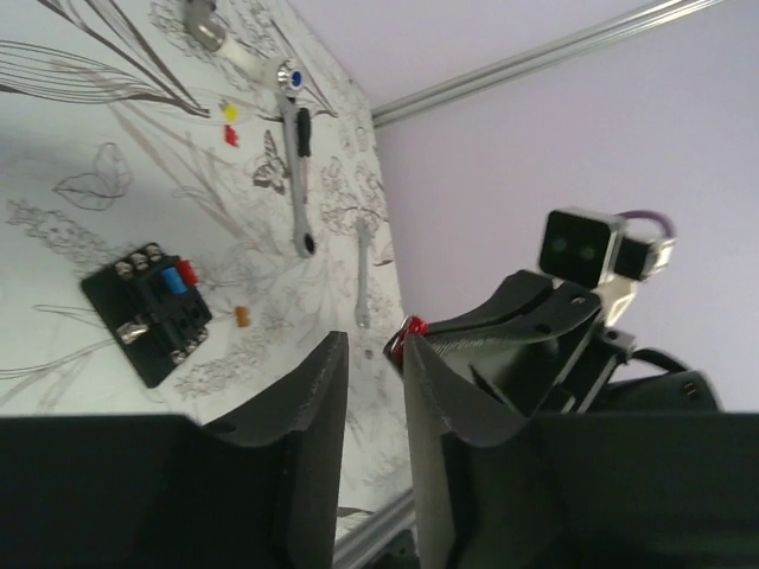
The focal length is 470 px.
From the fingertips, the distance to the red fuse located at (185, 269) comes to 229 mm.
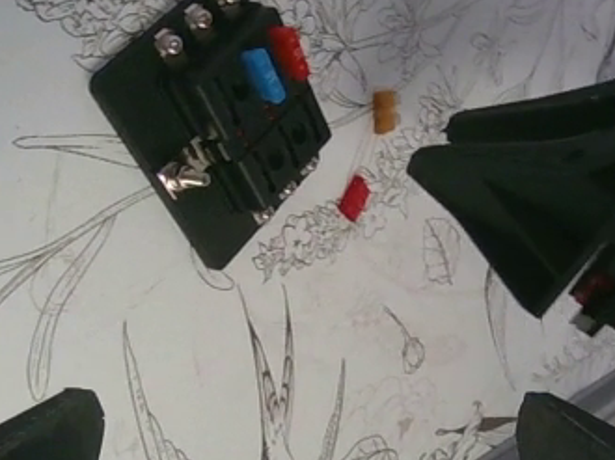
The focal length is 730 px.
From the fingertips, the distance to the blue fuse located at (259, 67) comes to 136 mm.
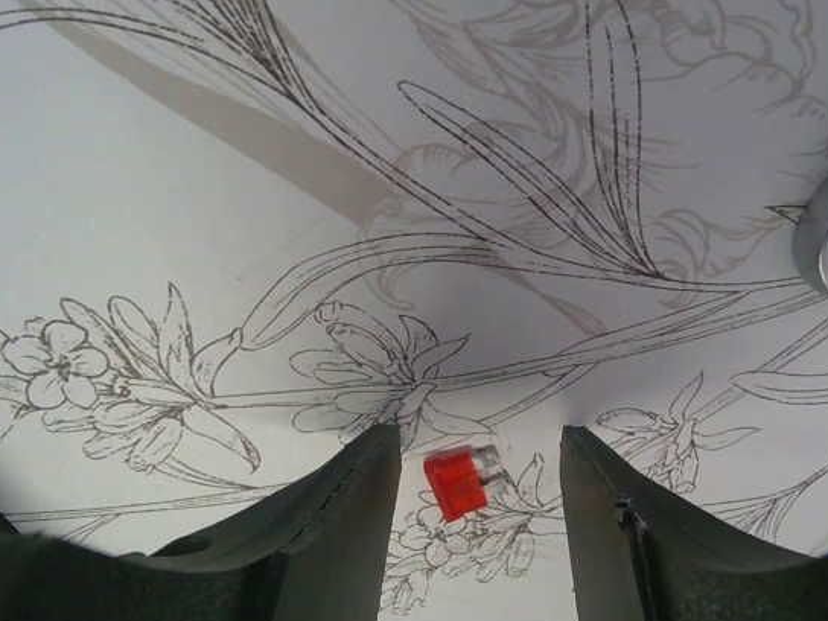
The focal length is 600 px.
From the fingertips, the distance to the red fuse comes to 14 mm.
